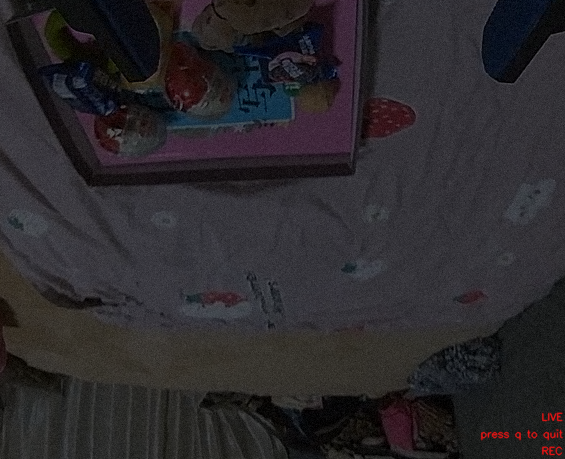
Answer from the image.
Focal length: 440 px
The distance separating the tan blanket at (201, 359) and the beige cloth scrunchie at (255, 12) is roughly 108.1 cm.
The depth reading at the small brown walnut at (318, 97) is 37.8 cm.
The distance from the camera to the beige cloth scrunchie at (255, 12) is 26.5 cm.
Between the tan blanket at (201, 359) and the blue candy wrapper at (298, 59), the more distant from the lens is the tan blanket.
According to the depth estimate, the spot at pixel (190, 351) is 112.5 cm from the camera.
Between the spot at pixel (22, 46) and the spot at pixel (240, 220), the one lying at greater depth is the spot at pixel (240, 220).
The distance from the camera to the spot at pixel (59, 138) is 41.7 cm.
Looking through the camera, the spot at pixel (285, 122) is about 43.8 cm away.
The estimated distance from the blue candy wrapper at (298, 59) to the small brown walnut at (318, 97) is 5.4 cm.
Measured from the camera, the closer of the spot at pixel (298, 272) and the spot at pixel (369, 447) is the spot at pixel (298, 272).
